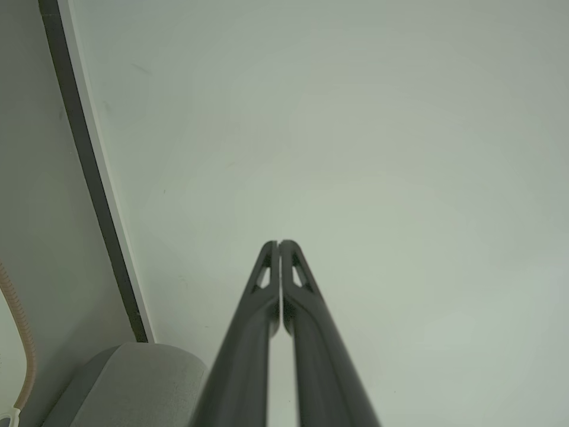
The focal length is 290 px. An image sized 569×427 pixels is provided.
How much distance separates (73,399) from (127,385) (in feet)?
0.40

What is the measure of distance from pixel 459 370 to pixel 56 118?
1.41m

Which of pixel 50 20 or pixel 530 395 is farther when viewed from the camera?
pixel 530 395

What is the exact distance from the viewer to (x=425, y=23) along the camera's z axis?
0.58 metres

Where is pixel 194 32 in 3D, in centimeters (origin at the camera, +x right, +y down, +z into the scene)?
(-18.0, -36.4, 58.1)

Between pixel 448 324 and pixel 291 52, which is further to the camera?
pixel 448 324

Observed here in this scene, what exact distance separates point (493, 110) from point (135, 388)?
3.240 ft

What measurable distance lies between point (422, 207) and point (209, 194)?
0.54 metres

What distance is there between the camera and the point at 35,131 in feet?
1.81

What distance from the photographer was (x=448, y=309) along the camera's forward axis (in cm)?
87.8

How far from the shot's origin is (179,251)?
0.80 metres

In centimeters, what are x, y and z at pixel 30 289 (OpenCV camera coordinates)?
(-50.6, 15.1, 53.5)

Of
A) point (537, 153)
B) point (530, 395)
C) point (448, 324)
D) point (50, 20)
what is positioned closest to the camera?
point (50, 20)

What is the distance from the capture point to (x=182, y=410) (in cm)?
55.4

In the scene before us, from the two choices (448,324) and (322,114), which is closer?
(322,114)

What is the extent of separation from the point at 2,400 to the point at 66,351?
30.3cm

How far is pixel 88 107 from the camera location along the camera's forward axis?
0.63 meters

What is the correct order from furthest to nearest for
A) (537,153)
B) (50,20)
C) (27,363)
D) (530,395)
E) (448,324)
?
(530,395) → (448,324) → (537,153) → (50,20) → (27,363)

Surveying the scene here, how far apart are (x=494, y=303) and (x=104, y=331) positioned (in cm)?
114.8

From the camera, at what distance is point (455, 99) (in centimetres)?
63.4

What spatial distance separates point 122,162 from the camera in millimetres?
692

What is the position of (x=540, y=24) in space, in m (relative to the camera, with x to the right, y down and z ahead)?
(0.508, -0.376, 0.570)

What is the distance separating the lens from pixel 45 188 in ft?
1.89
